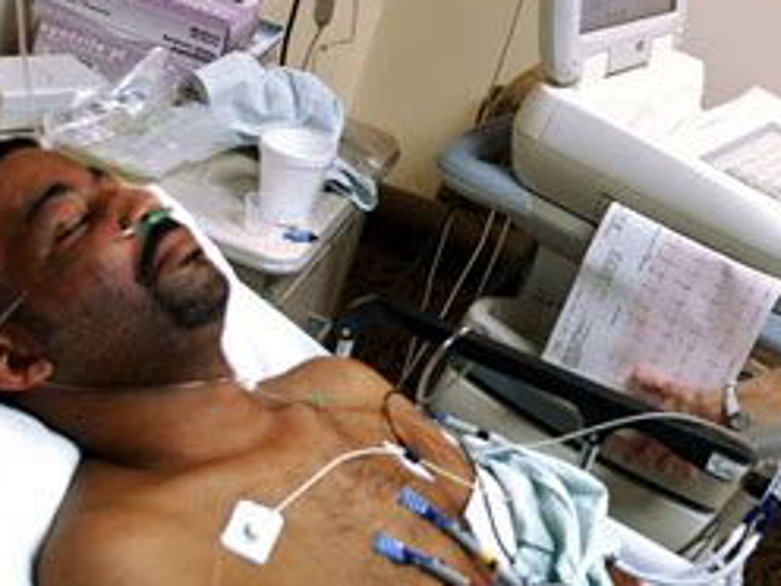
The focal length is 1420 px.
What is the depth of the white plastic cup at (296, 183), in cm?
161.6
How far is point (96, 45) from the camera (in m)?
1.719
